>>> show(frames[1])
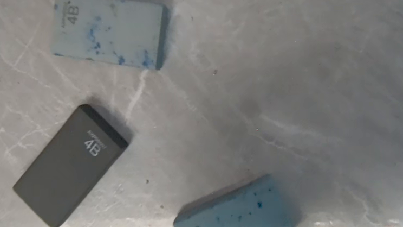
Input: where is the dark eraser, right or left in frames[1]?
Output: left
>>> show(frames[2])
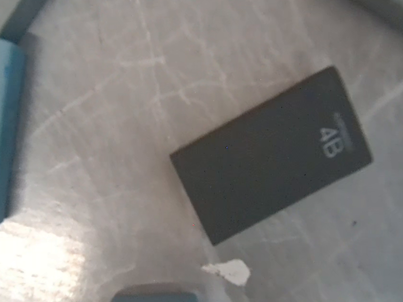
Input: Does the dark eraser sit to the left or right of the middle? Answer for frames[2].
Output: right
